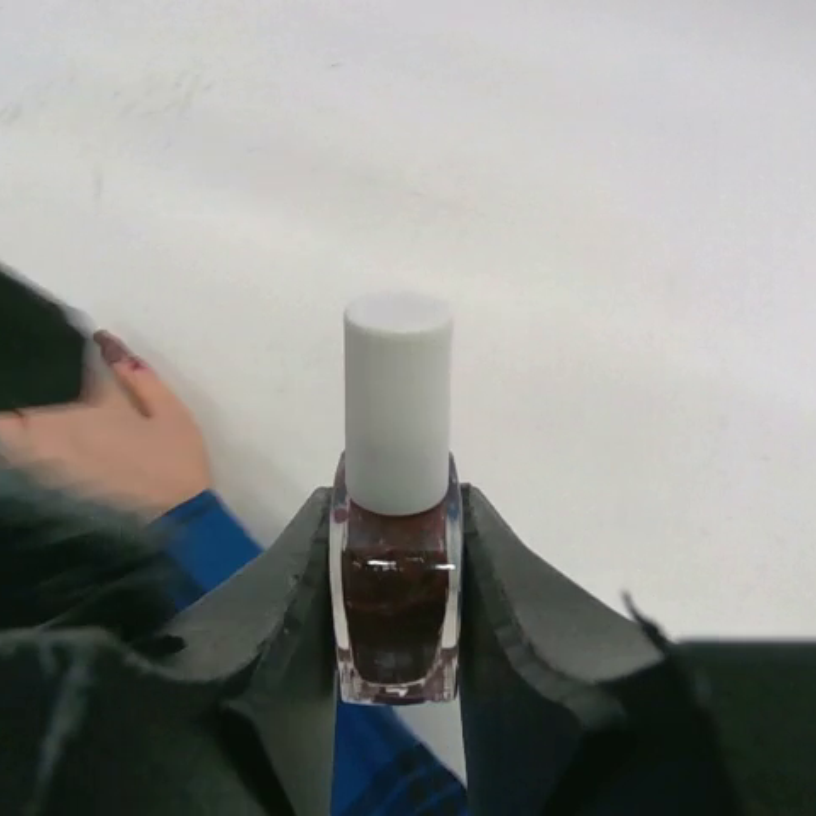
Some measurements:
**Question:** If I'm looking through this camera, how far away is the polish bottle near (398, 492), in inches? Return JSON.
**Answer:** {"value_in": 4.3}

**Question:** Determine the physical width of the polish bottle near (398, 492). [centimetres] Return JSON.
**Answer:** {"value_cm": 2.0}

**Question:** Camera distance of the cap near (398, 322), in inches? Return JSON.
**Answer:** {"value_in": 3.9}

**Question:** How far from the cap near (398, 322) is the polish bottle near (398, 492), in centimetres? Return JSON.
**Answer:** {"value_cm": 2.5}

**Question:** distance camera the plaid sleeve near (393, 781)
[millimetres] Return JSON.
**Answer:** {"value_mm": 258}

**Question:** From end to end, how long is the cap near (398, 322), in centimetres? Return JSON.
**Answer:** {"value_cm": 3.3}

